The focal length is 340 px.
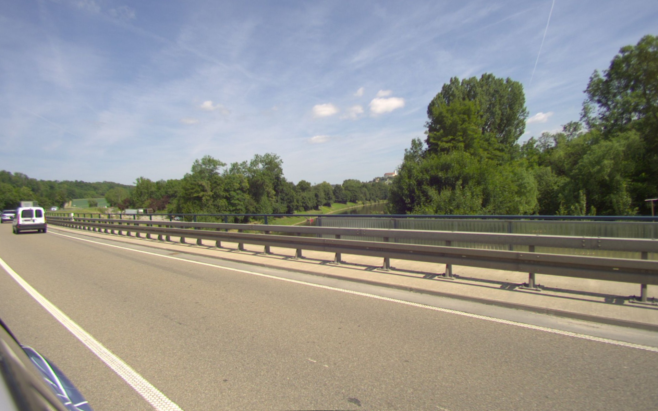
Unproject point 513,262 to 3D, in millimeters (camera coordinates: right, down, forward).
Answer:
(2952, 873, 5312)

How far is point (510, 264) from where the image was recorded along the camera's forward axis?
17.5ft

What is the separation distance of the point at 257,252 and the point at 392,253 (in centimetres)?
490

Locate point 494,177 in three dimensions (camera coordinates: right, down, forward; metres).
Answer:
(13.98, -2.11, 28.01)

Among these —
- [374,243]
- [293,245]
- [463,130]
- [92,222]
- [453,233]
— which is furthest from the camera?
[463,130]

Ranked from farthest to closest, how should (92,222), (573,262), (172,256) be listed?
(92,222) → (172,256) → (573,262)

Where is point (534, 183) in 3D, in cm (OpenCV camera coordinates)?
(2464, -236, 3994)

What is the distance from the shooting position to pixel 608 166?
1365 inches

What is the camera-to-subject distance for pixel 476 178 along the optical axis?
25.9 m

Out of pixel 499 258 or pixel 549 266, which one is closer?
pixel 549 266

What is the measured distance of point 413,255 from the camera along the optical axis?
6.35 metres

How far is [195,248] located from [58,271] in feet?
13.7

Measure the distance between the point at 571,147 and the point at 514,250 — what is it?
48872 mm

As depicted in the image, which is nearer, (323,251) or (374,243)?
(374,243)

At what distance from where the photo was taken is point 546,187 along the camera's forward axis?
42.8 metres

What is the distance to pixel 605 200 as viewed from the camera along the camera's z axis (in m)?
35.5

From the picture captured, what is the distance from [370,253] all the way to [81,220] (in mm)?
24792

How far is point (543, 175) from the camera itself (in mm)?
43368

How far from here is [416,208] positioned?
88.9 feet

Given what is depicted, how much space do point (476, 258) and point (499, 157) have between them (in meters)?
42.1

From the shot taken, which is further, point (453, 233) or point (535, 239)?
point (453, 233)

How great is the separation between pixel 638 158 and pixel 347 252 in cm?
4963

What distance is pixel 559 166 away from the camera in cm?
4498
